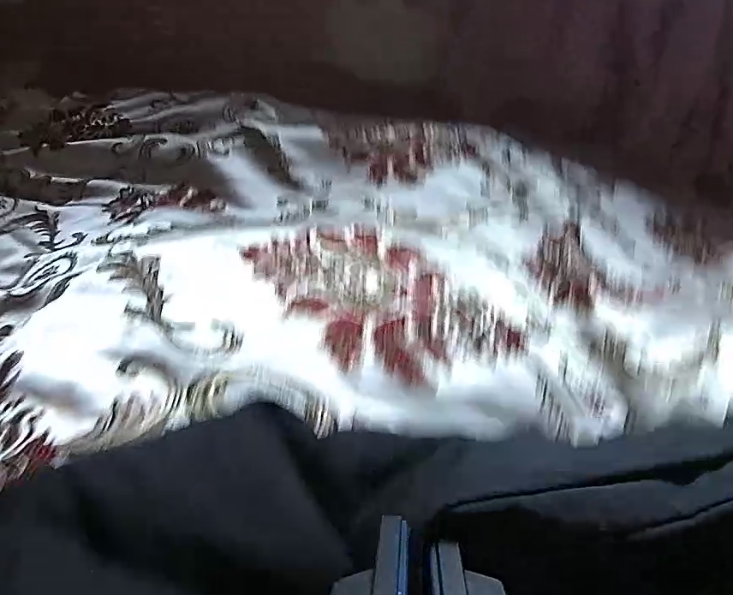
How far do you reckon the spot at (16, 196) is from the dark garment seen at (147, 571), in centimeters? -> 56.1 cm.
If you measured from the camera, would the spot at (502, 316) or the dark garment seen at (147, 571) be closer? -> The dark garment seen at (147, 571).
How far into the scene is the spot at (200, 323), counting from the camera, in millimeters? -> 280 mm.
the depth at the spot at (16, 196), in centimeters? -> 51.8 cm.
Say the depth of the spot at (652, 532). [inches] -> 4.0 in.
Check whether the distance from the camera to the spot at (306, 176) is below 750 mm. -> Yes.
